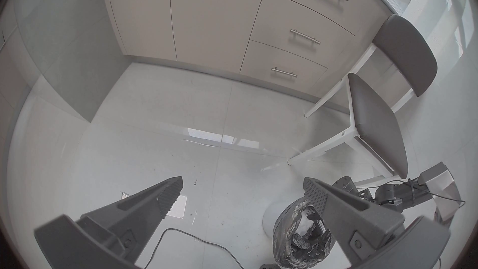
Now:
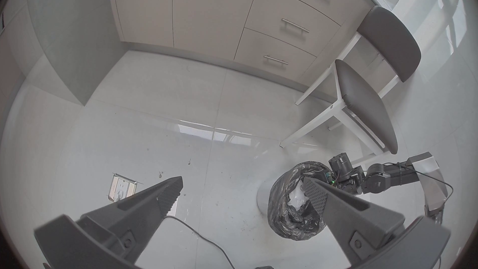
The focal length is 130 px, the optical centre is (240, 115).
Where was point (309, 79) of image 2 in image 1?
[319, 90]
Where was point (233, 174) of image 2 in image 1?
[238, 194]
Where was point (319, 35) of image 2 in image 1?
[331, 45]
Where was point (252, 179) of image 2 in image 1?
[258, 198]
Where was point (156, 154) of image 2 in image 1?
[162, 174]
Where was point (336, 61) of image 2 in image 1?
[349, 75]
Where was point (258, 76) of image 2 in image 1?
[265, 87]
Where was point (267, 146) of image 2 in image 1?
[274, 163]
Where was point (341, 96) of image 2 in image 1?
[354, 123]
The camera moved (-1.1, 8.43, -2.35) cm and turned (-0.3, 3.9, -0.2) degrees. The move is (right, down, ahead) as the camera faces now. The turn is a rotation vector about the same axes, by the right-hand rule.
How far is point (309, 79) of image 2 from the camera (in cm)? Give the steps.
In image 1: (319, 90)
Lens distortion: too large to triangulate
Depth by eye ≈ 81.3 cm
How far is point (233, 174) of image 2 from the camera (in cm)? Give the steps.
In image 1: (238, 194)
Lens distortion: too large to triangulate
Depth by eye ≈ 54.2 cm
